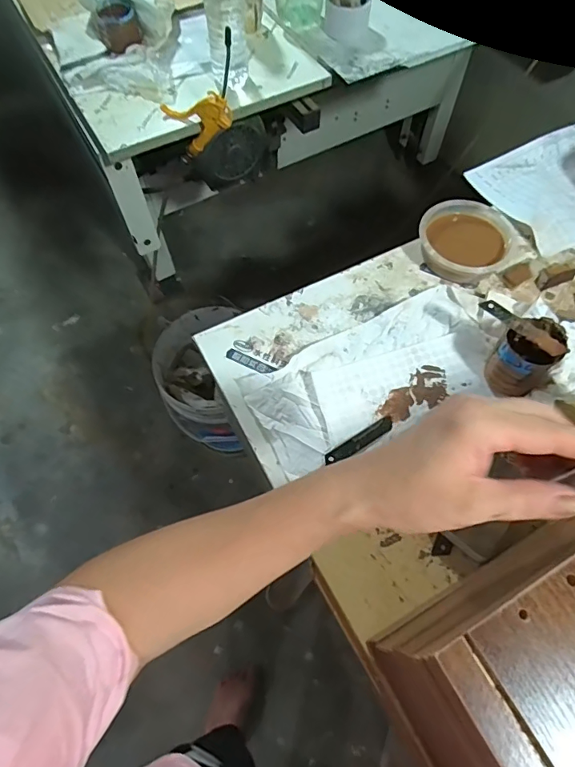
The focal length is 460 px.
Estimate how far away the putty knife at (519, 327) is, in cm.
50.6
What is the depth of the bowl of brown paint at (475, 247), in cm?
64.2
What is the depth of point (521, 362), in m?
0.496
